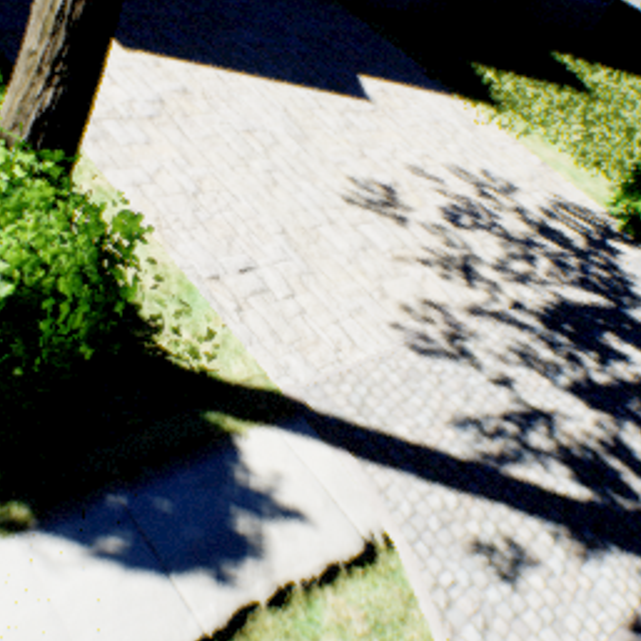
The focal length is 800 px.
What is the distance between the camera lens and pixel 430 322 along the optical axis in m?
9.81

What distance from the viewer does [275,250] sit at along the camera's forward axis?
934cm

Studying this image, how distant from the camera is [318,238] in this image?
10001mm

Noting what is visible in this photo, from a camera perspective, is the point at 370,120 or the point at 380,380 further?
the point at 370,120

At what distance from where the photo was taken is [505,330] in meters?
10.5

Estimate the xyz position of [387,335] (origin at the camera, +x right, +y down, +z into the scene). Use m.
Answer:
(0.69, 0.12, 9.19)

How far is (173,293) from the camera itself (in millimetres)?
7898

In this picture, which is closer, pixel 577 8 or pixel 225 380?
pixel 225 380

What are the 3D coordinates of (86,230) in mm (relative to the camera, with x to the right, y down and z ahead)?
(-1446, -558, 4697)

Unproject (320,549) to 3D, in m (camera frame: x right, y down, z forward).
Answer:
(-0.05, 1.73, 6.44)

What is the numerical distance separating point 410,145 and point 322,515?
840 centimetres

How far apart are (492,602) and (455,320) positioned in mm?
3840

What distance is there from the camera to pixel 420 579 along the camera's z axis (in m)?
6.74

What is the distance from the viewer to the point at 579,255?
13418mm

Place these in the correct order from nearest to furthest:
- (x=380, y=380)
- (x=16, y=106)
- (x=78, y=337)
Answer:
1. (x=78, y=337)
2. (x=16, y=106)
3. (x=380, y=380)

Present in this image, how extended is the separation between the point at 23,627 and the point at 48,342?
1882 mm

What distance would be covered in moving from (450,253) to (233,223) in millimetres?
3465

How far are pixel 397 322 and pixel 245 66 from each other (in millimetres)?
5886

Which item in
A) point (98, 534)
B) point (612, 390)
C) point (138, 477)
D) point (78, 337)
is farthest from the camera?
point (612, 390)

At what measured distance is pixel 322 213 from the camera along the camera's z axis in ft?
34.5

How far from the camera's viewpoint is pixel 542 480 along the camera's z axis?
8528 mm

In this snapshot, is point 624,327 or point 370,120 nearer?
point 624,327

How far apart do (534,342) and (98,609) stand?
6951 mm
